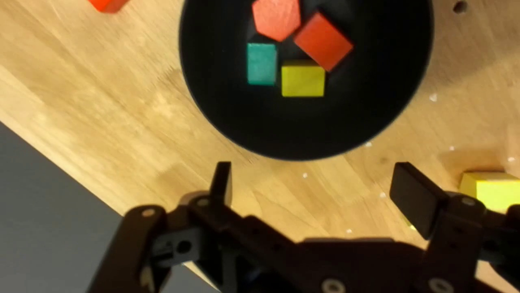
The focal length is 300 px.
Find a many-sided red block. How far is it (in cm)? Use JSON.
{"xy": [277, 18], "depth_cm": 22.6}
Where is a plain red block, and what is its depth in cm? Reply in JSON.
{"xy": [323, 41], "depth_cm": 22.1}
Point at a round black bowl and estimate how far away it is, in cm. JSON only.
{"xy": [300, 126], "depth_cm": 27.7}
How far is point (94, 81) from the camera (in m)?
0.31
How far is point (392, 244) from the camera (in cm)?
9.4
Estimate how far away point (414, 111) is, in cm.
28.4
